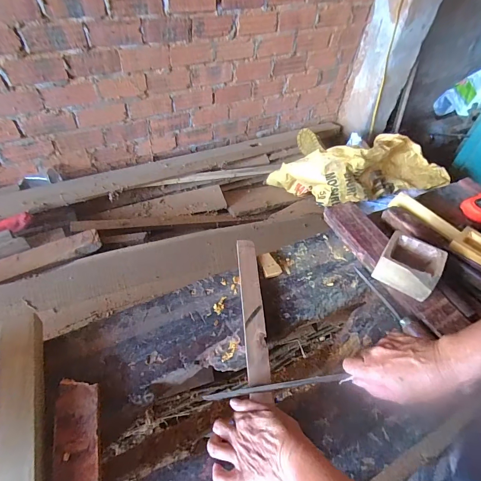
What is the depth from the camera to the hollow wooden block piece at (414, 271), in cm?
59.2
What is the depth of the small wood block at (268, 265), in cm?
64.8
